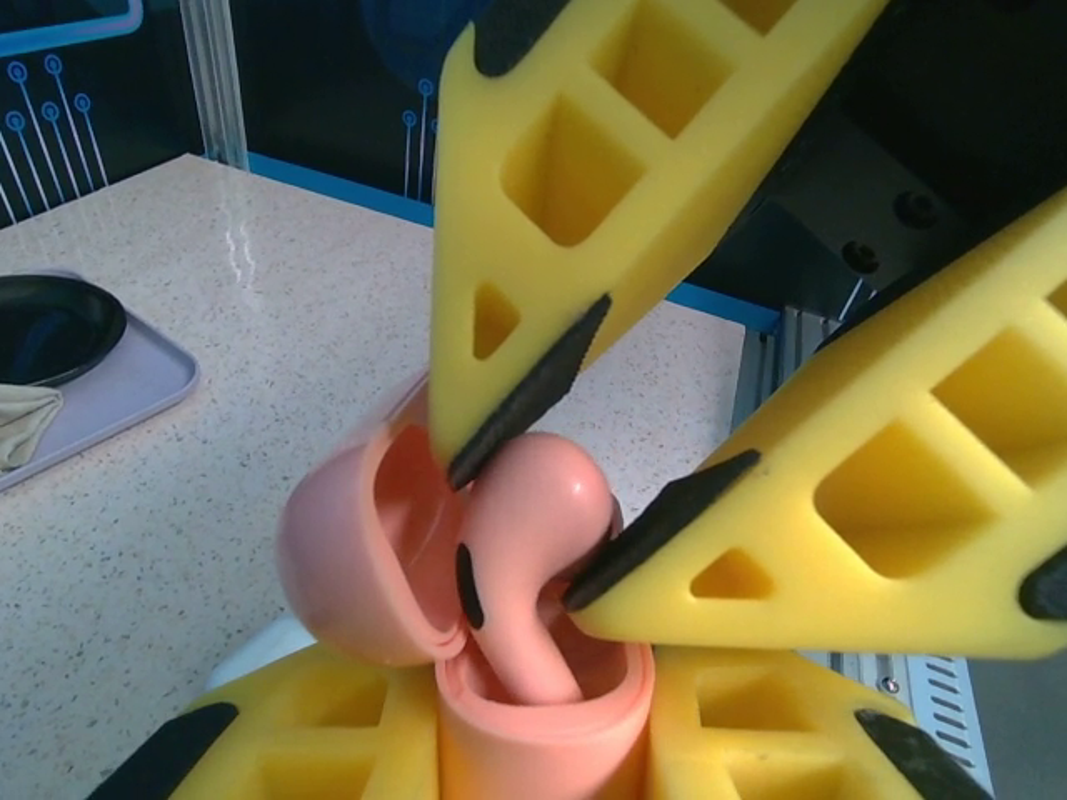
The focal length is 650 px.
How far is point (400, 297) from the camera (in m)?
0.627
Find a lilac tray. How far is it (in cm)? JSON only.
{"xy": [145, 375], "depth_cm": 49.0}
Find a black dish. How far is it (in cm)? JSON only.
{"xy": [60, 324], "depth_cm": 50.2}
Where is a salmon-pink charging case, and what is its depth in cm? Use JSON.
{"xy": [369, 534], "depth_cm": 5.1}
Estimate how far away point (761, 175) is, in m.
0.076
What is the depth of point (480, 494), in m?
0.061
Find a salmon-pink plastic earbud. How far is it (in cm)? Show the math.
Location: (542, 504)
Edges: (507, 691), (553, 435)
Apparent size = √((553 - 507)² + (691 - 435)²) = 260 px
Actual size ≈ 2.4 cm
Depth = focal length × actual size / apparent size = 650 × 2.4 / 260 = 6.0 cm
